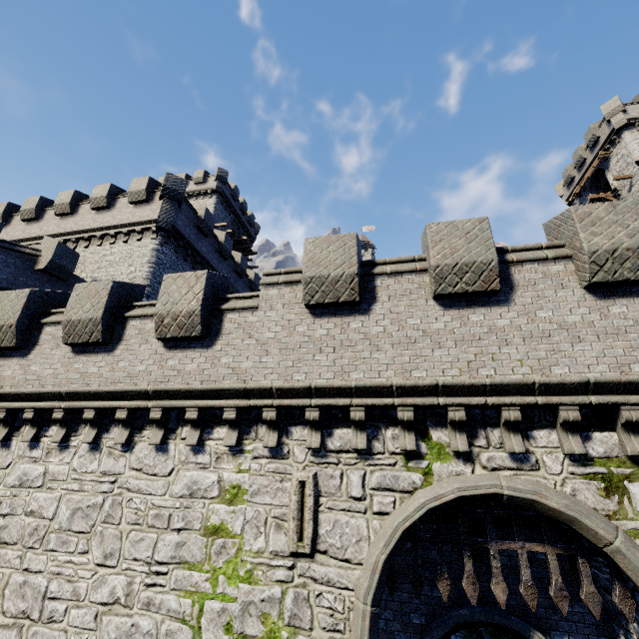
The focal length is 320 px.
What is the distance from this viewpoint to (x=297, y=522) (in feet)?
21.3

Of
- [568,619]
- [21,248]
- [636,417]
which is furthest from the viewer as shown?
[21,248]

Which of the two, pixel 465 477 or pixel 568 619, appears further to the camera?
pixel 568 619

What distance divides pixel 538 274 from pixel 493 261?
1.14 metres

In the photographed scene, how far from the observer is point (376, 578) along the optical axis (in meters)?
5.77

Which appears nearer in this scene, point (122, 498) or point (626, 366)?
point (626, 366)

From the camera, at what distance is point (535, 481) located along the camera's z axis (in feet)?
19.5

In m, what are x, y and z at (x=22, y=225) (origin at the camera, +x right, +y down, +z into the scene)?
(-21.19, -6.73, 22.80)

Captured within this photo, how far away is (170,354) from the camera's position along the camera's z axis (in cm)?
835

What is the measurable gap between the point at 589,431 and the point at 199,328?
8.67 metres

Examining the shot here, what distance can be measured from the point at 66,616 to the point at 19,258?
682 inches

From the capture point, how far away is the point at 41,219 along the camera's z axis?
74.1ft

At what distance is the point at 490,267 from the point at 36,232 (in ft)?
92.6

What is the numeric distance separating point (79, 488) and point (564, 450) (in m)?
10.9

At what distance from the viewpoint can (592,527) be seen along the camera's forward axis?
5.41 m

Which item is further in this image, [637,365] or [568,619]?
[568,619]

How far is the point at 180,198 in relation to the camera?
2069 cm

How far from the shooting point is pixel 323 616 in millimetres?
5906

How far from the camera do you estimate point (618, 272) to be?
6375 millimetres

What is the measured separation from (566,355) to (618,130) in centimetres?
3801

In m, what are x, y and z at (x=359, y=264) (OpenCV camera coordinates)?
(1.02, -1.39, 8.04)

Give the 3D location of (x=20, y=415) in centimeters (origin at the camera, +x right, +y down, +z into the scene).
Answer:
(-865, 279, 924)

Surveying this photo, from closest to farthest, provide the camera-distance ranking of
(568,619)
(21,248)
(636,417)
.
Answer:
(636,417) → (568,619) → (21,248)
